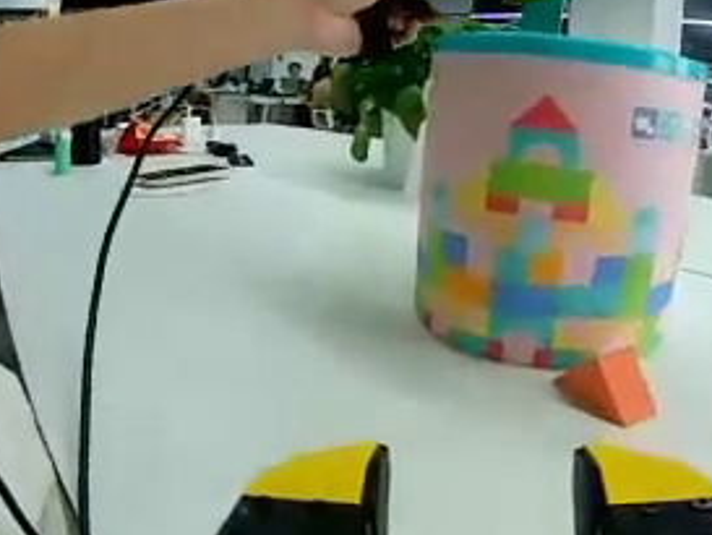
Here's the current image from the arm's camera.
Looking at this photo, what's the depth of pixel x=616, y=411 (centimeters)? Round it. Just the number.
26
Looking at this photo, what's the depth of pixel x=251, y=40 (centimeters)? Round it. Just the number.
35
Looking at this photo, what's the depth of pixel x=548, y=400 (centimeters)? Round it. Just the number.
29
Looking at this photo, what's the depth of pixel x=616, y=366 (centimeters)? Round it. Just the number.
28
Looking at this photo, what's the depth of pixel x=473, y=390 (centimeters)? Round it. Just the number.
31
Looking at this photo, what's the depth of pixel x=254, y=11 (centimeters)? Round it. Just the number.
34
